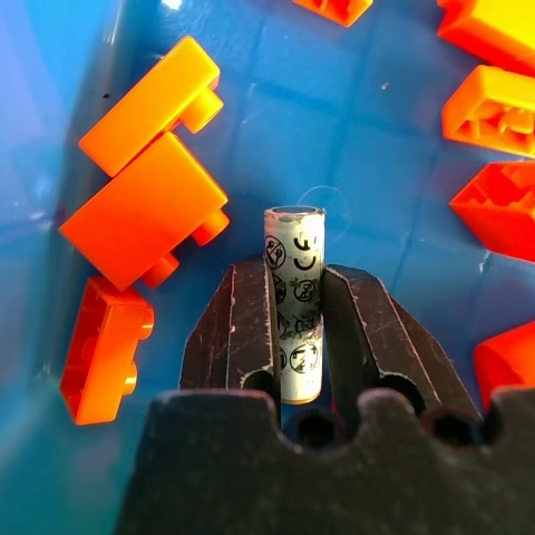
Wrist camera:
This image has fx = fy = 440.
**If the photo were rotated 180 degrees, which side of the small orange toy brick seen at (x=116, y=318) would the slim silvery metal battery seen at (x=294, y=229) be on, left or right?**
Left.

**Sweeping the small orange toy brick seen at (x=116, y=318) closer to the slim silvery metal battery seen at (x=294, y=229): fingers go on which side of the small orange toy brick seen at (x=116, y=318), right or left, in the camera view?**
Left.

